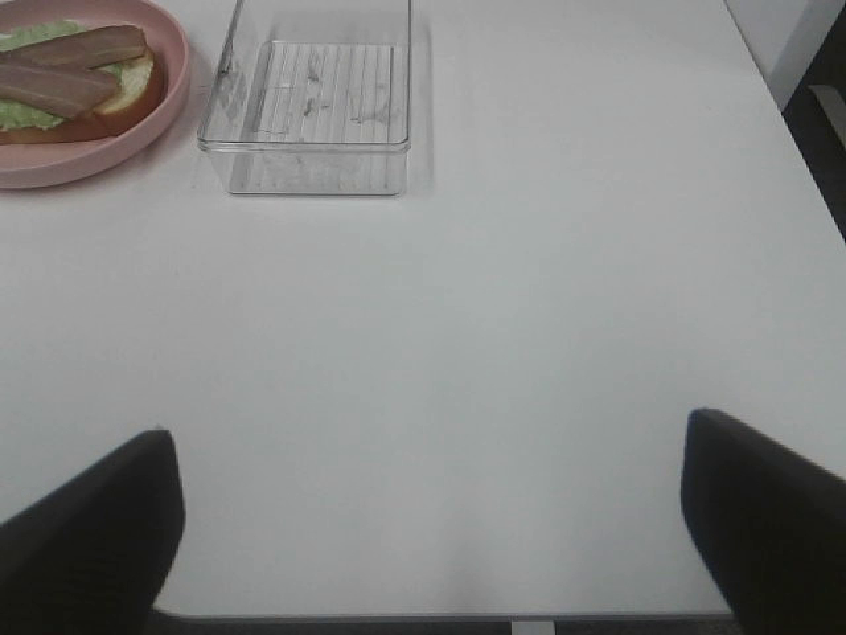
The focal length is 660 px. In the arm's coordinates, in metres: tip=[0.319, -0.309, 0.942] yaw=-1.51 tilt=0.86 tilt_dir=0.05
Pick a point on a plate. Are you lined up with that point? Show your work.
Plate: at (40, 164)
Spot straight below the gripper: (405, 582)
Offset right in the picture ≈ -0.232 m
Offset up in the picture ≈ 0.247 m
Picture right, in the arm's axes = (cos(yaw), sin(yaw)) = (cos(-1.51), sin(-1.51)) = (0.061, -0.998)
Picture up, in the arm's axes = (-sin(yaw), cos(yaw)) = (0.998, 0.061)
Move = offset right * picture right + offset up * picture up = -0.232 * (0.061, -0.998) + 0.247 * (0.998, 0.061) = (0.232, 0.247) m
New position = tip + move = (0.319, -0.309) + (0.232, 0.247) = (0.551, -0.062) m
Distance to move = sqrt(0.232^2 + 0.247^2) = 0.339 m
Lined up (within 0.02 m)? 0.339 >= 0.02, so no
